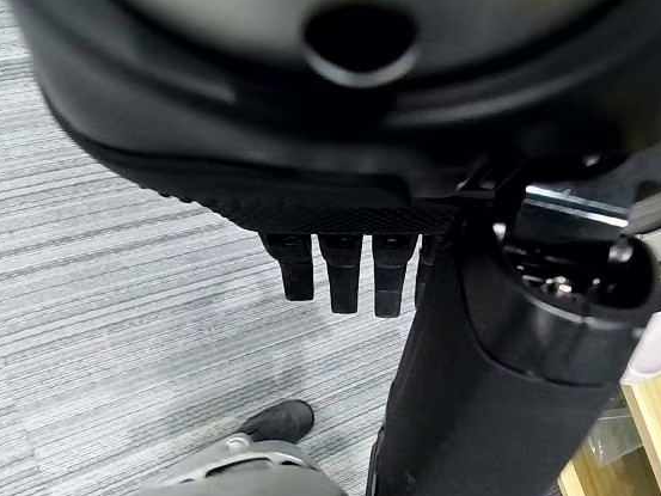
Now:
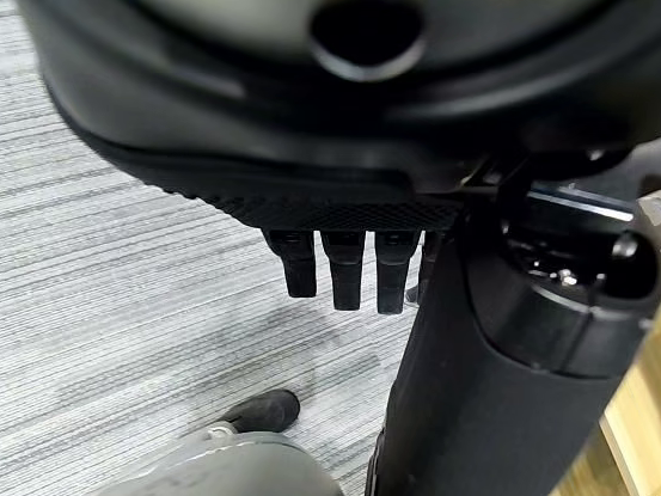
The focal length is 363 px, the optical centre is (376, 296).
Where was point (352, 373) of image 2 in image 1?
hidden
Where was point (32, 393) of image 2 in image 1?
[106, 434]
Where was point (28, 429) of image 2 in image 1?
[100, 469]
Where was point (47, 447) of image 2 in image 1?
[118, 487]
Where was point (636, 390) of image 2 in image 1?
out of view
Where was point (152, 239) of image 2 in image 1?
[223, 285]
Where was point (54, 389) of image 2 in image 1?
[127, 430]
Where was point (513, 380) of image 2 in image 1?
on the gripper
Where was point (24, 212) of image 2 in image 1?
[103, 256]
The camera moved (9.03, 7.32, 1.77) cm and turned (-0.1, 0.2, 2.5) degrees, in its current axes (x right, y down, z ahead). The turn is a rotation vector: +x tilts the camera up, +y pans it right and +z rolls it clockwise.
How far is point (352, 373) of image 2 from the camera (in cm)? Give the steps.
In image 1: hidden, so can't triangulate
Estimated depth ~ 57.6 cm
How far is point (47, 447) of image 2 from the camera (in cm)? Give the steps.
In image 1: (118, 487)
Lens distortion: small
With the camera's turn undone = (118, 487) rotated by (0.1, -0.2, -2.5) degrees = (125, 498)
Disparity in x = 125 - 47 = 78 px
Pixels from centre = 125 - 376 = -251 px
Depth = (focal length * move right - pixels from centre * move ahead) / disparity = (363 * 9.03 - (-251) * 1.77) / 78 = (3277.89 - (-444.27)) / 78 = 3722.16 / 78 = 47.7 cm
